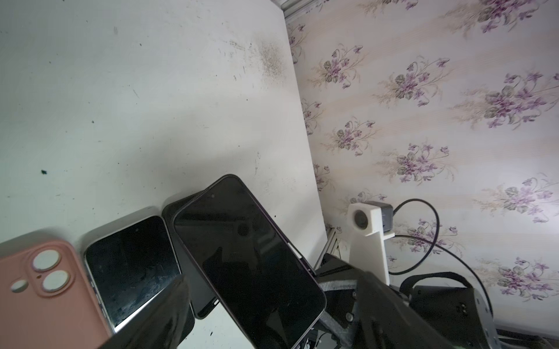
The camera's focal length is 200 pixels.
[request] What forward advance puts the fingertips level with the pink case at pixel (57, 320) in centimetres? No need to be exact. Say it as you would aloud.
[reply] Three centimetres.
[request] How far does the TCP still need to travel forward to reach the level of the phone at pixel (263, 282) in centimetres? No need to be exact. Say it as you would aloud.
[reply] Five centimetres.
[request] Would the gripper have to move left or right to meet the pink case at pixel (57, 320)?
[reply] Left.
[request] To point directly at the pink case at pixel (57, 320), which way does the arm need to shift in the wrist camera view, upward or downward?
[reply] Down.
